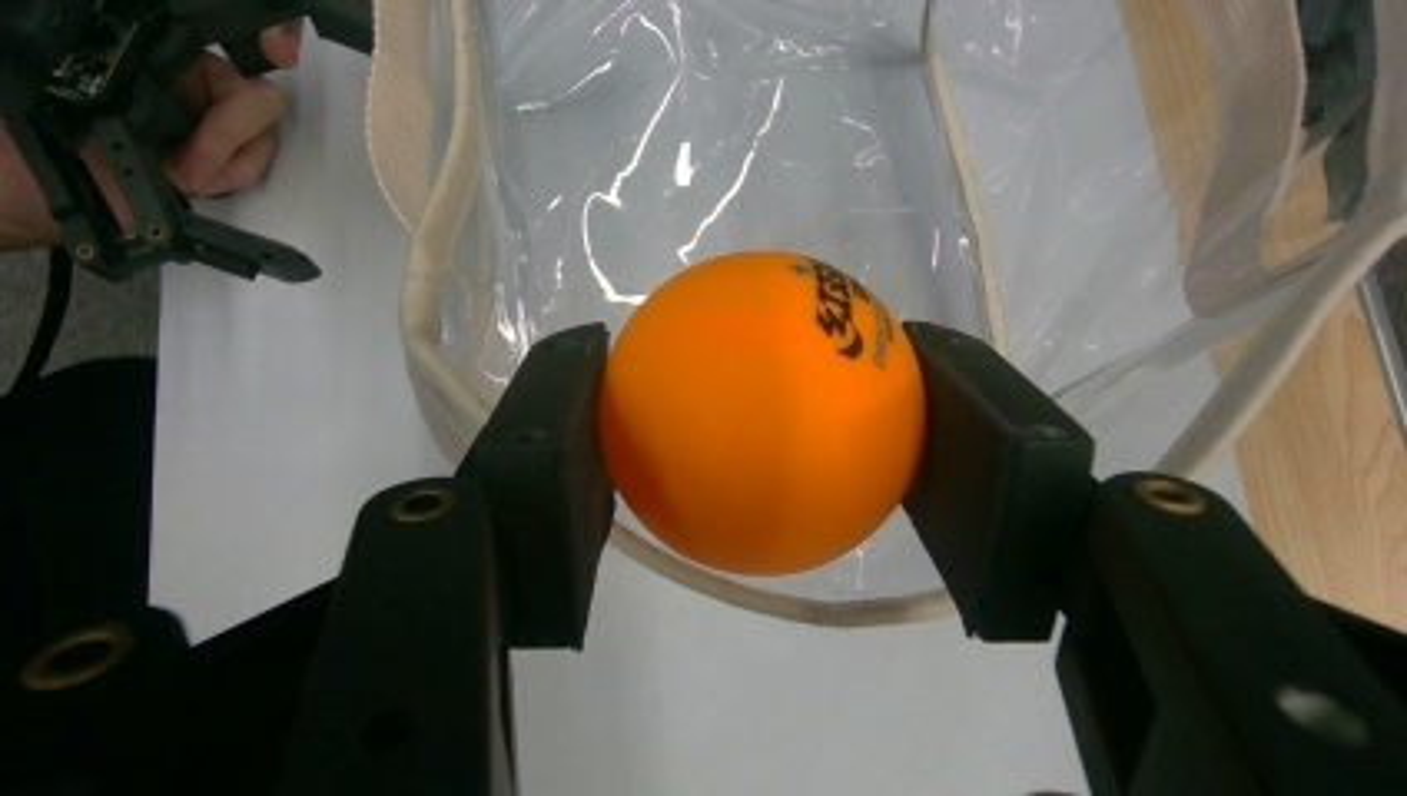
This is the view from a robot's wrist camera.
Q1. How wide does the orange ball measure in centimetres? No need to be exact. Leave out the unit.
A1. 4

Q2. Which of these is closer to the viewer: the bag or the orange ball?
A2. orange ball

